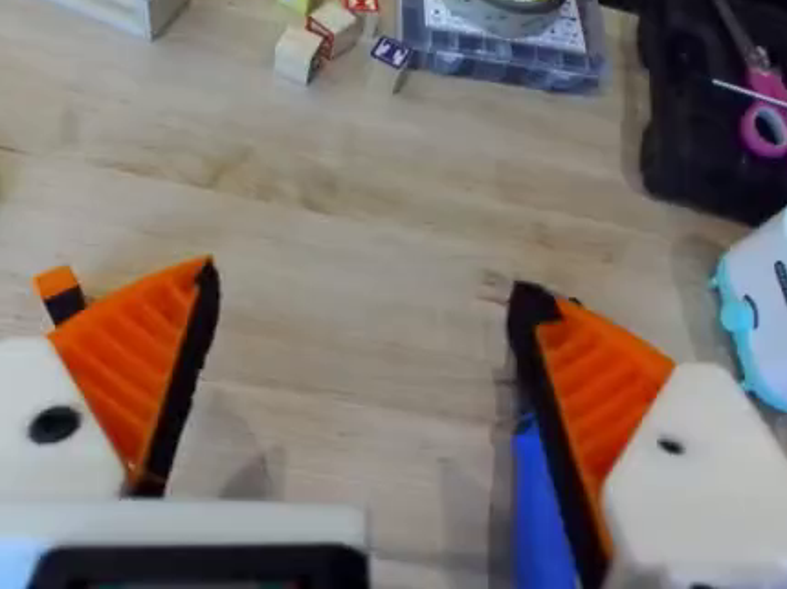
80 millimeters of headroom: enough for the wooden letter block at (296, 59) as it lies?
Yes.
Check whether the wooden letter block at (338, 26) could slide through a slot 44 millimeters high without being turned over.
Yes.
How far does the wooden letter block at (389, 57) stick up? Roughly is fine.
31 millimeters.
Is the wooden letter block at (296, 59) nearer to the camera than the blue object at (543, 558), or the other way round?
The blue object.
